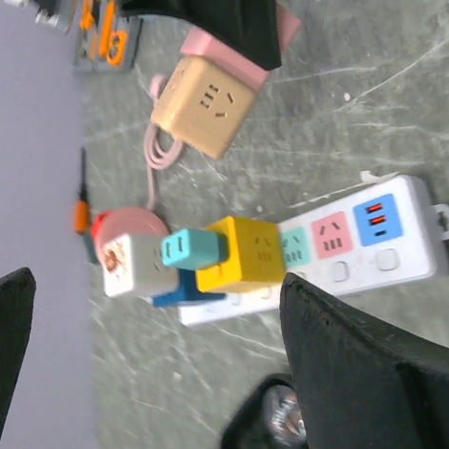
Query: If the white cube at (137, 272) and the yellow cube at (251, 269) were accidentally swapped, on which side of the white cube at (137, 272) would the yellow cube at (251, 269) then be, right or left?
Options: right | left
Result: left
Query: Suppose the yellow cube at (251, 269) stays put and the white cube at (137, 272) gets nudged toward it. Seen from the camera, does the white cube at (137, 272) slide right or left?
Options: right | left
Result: right
